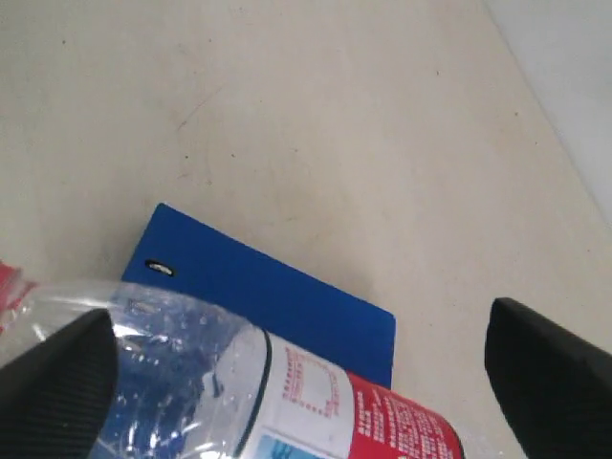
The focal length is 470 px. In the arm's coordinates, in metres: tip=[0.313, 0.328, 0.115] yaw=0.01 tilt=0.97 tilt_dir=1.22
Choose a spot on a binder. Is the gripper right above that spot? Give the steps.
Binder: pixel (288, 288)
Where the gripper would land: (235, 367)
Offset right in the image ≈ 0.049 m
Offset up in the image ≈ 0.057 m
Image right, in the arm's axes = (cos(yaw), sin(yaw)) = (cos(0.01), sin(0.01)) = (1.000, 0.010)
Image up, in the arm's axes = (-sin(yaw), cos(yaw)) = (-0.010, 1.000)
Move = offset right * image right + offset up * image up = 0.049 * (1.000, 0.010) + 0.057 * (-0.010, 1.000) = (0.048, 0.057) m
Goal = tip + move = (0.313, 0.328) + (0.048, 0.057) = (0.361, 0.385) m
Length of the move = sqrt(0.048^2 + 0.057^2) = 0.075 m
Lined up (within 0.02 m)? 0.075 >= 0.02, so no
